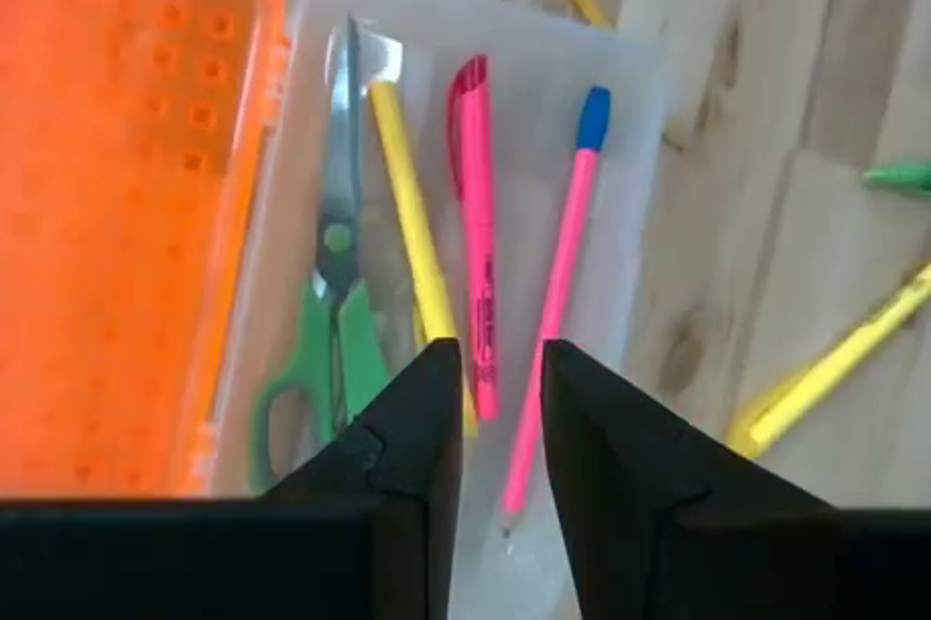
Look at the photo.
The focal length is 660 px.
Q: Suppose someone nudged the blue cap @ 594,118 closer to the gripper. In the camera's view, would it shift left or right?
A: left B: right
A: A
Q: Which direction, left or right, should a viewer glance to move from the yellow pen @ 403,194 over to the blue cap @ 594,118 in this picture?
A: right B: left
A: A
